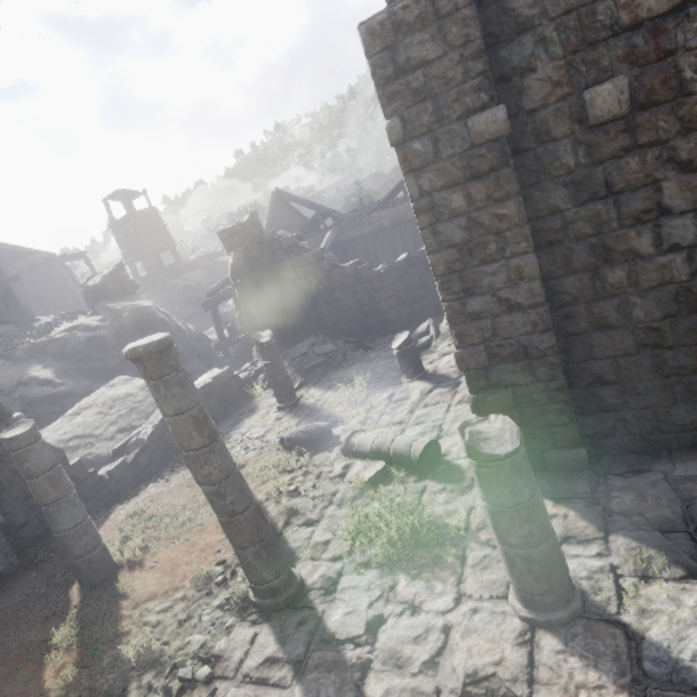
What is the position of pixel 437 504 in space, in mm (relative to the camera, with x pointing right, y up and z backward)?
(1310, -2359, -7903)

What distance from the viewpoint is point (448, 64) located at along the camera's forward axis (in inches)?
236

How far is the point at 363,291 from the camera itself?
1840 centimetres

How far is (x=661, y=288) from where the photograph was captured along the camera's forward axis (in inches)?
260

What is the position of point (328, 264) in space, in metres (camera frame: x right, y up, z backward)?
(-0.78, 3.02, -18.32)

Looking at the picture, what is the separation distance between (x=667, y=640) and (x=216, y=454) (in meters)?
4.92

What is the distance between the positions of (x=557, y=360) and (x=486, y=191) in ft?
7.98

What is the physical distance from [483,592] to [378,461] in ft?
12.0

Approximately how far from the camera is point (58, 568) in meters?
9.06

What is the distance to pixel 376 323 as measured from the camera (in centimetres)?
1870

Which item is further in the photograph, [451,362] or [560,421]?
[451,362]

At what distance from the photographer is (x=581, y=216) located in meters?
6.54

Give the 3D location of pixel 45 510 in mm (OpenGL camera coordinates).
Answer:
(-4846, -2585, -7804)

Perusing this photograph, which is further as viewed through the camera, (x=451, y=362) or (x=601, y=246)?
(x=451, y=362)

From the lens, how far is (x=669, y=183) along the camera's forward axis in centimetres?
616

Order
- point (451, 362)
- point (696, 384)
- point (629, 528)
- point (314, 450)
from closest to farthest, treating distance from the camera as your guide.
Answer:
1. point (629, 528)
2. point (696, 384)
3. point (314, 450)
4. point (451, 362)

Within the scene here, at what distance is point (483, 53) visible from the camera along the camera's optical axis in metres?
5.87

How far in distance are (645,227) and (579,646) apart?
15.3ft

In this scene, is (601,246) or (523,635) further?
(601,246)

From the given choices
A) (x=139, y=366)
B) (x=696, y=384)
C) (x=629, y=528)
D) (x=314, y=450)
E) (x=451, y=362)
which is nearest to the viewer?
(x=139, y=366)

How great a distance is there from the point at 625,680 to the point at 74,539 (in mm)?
7565

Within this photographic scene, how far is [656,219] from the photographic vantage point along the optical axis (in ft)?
20.8

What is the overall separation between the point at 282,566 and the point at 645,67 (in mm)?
7331
